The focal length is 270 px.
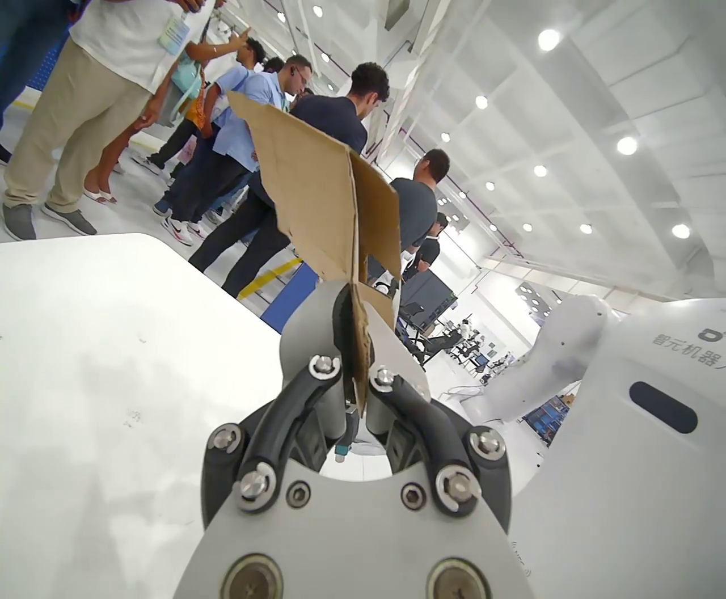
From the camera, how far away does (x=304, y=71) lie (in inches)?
74.58

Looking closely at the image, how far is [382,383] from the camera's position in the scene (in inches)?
3.32

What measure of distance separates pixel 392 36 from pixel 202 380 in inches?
226.87

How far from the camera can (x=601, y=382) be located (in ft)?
1.029

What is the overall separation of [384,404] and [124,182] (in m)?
3.149

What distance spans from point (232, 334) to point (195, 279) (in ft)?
0.582

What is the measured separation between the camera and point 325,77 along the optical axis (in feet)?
18.440

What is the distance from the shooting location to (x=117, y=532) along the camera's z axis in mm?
225

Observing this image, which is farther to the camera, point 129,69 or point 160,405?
point 129,69

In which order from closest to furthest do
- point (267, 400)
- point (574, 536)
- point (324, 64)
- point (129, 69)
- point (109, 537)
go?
point (109, 537)
point (574, 536)
point (267, 400)
point (129, 69)
point (324, 64)

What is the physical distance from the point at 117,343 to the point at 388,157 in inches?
300.85

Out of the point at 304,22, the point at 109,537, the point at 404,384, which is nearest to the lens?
the point at 404,384

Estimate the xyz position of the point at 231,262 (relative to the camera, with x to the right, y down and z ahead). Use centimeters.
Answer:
(-118.0, -42.7, 259.8)

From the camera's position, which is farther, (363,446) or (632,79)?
(632,79)

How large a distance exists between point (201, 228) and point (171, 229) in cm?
41.5

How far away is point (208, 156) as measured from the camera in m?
2.047

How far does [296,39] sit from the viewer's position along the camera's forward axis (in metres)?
5.018

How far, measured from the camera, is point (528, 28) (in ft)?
8.671

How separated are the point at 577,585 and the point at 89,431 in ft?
1.719

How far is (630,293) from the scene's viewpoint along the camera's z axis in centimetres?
442.5

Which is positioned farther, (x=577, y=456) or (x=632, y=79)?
(x=632, y=79)

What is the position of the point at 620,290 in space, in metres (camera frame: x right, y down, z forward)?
(4.787, -0.289, 4.591)

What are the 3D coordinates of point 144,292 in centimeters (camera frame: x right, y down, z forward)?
(-38.2, -2.6, 48.3)
